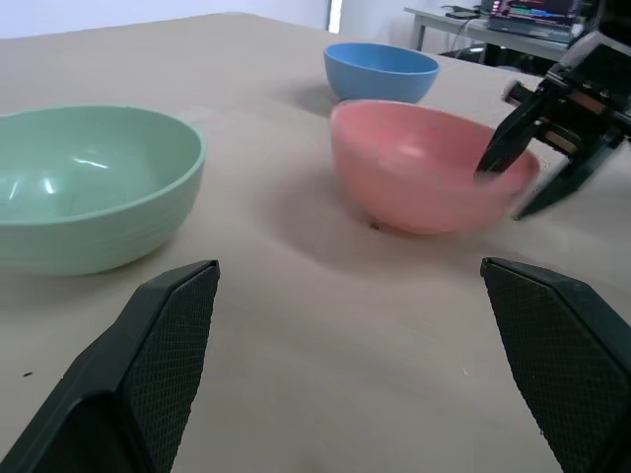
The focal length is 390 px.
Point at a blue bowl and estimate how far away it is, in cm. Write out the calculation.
Pixel: (362, 69)
Endpoints: (326, 69), (436, 75)
Apparent span = √((436 − 326)² + (75 − 69)²) = 110 px
Physical span ≈ 11.7 cm
Depth = focal length × physical span ÷ apparent span = 390 × 11.7 ÷ 110 = 41.5 cm
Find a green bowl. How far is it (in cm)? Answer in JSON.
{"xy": [100, 181], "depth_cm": 26.7}
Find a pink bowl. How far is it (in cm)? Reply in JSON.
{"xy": [406, 158], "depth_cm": 32.3}
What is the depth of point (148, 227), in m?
0.189
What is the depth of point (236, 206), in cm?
27.8
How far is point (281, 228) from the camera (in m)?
0.264
